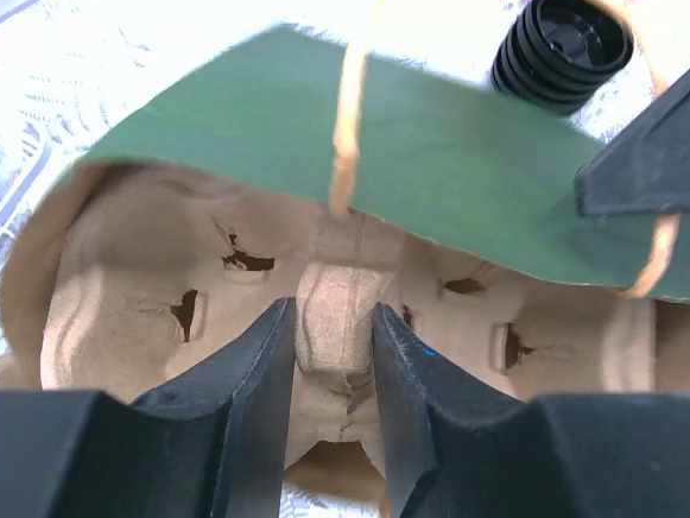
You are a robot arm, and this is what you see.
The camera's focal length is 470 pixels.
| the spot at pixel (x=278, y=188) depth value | 14cm |
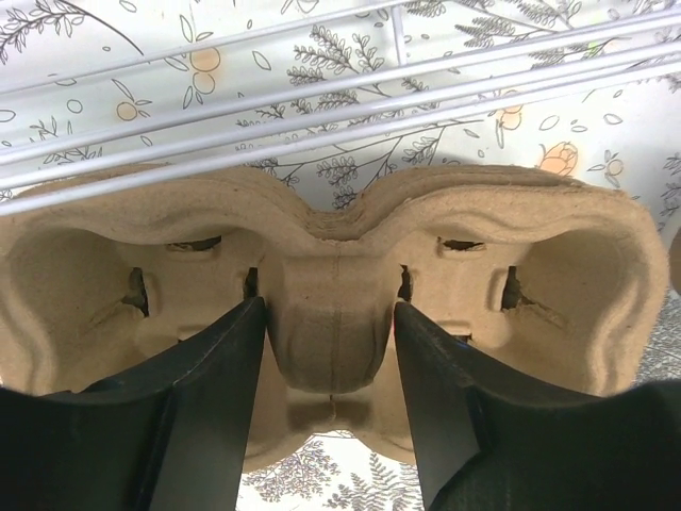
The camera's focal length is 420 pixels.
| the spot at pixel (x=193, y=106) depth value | 18cm |
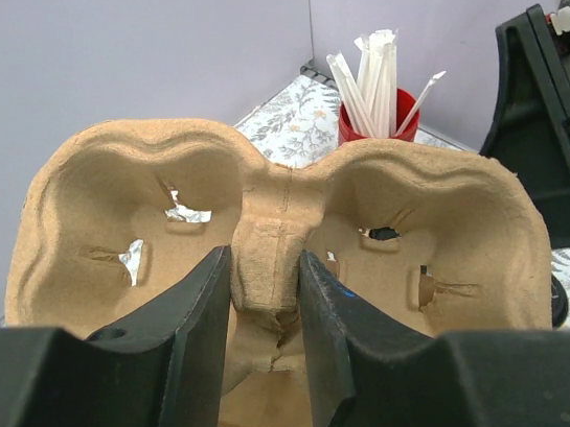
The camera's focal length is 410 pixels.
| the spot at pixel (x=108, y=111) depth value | 57cm |
